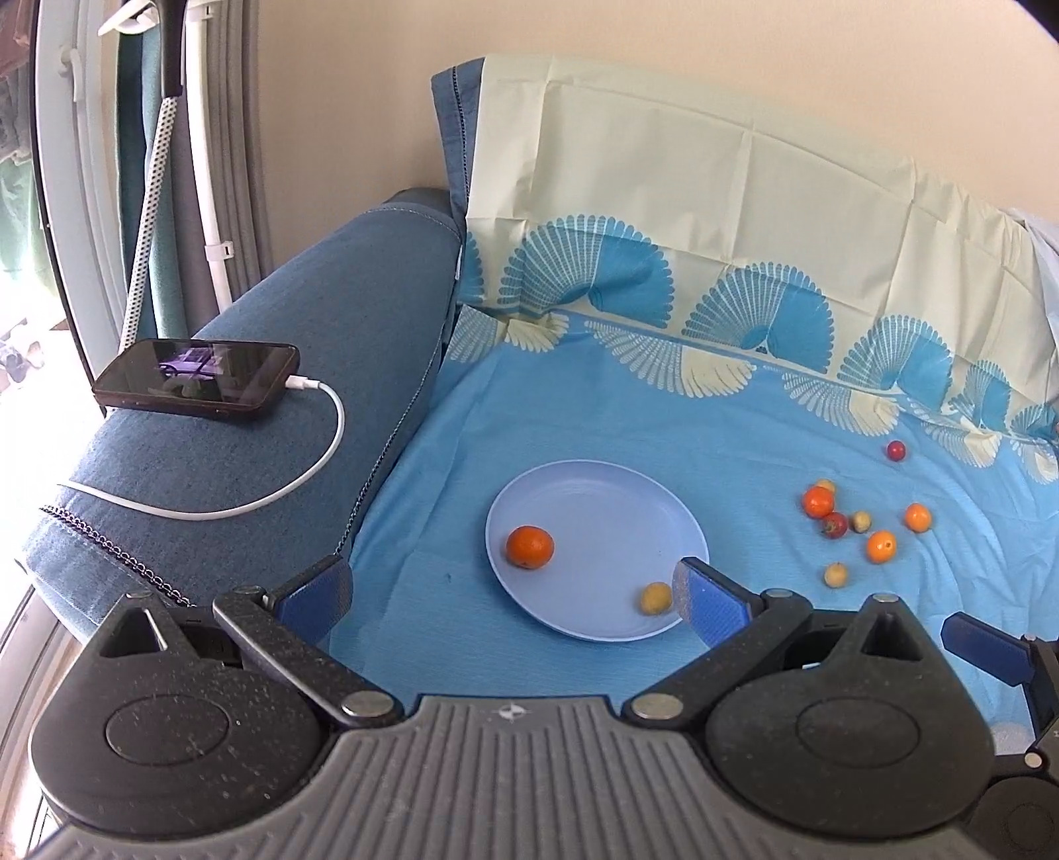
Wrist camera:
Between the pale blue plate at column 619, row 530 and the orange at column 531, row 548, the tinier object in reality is the orange.
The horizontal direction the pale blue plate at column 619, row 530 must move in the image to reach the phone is left.
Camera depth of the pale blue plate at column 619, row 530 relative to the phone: farther.
